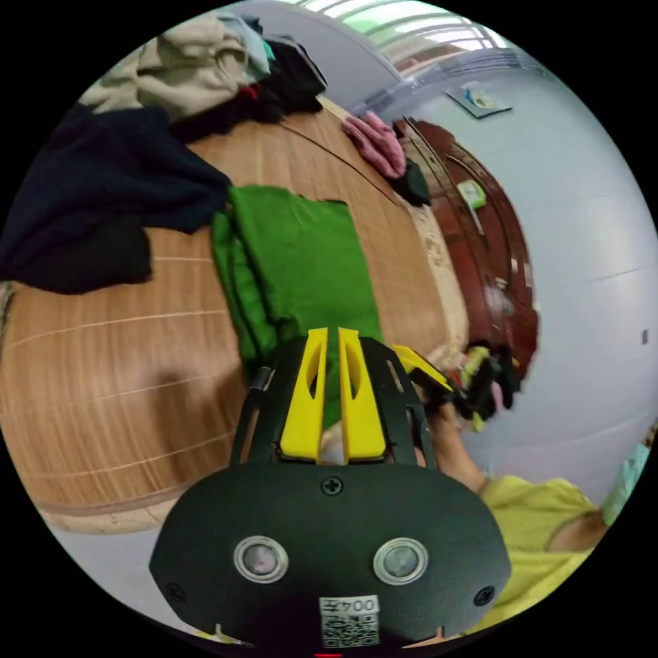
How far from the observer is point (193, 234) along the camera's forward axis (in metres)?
0.244

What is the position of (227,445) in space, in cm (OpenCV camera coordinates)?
(-14.8, 15.6, 22.6)

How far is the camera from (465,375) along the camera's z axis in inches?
42.08

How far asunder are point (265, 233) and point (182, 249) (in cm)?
13.7

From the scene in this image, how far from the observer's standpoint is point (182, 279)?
22.8 centimetres

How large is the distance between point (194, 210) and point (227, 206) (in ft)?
0.222

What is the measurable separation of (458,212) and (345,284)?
1610mm

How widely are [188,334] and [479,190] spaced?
219.2cm

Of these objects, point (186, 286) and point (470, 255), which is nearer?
point (186, 286)

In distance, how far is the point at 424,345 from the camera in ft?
2.629

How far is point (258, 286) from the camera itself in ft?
0.861

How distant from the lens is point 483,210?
45.00 inches

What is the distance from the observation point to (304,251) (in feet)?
1.084

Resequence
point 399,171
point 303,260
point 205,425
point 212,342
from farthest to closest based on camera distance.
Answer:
point 399,171
point 303,260
point 212,342
point 205,425

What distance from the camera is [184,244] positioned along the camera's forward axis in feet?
0.762

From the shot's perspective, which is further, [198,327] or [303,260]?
[303,260]

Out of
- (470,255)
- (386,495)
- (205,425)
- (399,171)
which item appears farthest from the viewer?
(470,255)

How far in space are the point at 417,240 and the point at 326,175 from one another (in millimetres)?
832

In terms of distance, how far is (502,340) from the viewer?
1.160m

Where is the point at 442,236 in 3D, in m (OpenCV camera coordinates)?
(0.897, -0.804, 1.292)

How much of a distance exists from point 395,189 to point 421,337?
1.064m

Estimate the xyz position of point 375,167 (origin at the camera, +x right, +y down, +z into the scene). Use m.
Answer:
(0.280, -1.066, 0.935)
